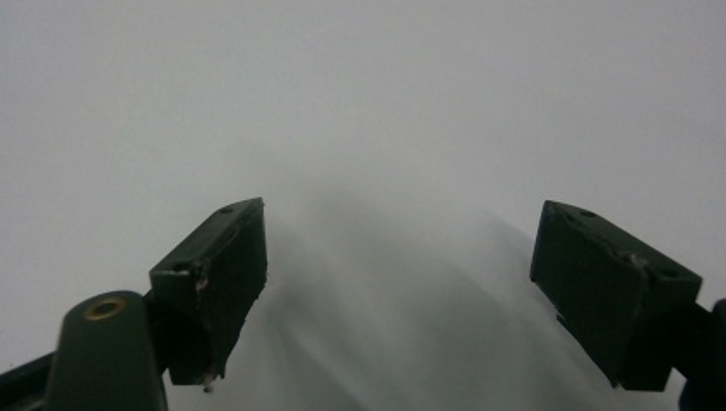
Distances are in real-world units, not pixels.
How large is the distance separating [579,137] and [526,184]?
0.043 meters

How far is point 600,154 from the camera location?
0.576 feet

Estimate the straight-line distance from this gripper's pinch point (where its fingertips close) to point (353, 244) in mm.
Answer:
39

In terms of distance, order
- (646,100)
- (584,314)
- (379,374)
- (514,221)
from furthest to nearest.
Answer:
(646,100) → (514,221) → (379,374) → (584,314)

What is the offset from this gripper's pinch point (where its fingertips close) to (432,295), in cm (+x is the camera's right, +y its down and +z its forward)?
(1.8, 2.5, 2.8)

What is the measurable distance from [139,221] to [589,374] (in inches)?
7.05

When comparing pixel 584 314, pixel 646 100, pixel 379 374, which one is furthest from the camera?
pixel 646 100

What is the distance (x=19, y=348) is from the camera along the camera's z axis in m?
0.126

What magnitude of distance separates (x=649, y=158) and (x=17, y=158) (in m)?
0.285

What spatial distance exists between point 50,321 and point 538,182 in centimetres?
20.0

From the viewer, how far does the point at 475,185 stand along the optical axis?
0.164 m

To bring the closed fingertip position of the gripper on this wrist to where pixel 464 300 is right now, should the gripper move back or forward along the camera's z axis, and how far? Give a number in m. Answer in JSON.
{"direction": "forward", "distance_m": 0.028}

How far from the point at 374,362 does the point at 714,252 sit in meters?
0.149

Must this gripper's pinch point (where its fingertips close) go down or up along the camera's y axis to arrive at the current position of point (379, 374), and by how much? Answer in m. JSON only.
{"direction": "down", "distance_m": 0.050}

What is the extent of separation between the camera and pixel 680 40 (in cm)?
22.6

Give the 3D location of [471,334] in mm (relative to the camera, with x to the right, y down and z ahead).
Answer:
(40, 47, 135)

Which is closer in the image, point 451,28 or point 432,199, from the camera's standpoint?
point 432,199

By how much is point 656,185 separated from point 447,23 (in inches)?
5.48

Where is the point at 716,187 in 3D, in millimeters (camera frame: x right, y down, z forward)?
(163, -9, 170)

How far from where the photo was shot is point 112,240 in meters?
0.144

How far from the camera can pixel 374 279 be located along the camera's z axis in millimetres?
142

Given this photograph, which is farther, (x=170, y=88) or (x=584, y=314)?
(x=170, y=88)

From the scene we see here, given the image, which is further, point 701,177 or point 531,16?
point 531,16

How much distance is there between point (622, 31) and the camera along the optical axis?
0.227m

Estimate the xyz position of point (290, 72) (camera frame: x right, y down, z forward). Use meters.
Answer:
(-0.036, -0.068, 0.189)

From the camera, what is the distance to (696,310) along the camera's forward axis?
69 mm

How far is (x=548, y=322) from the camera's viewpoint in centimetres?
13.8
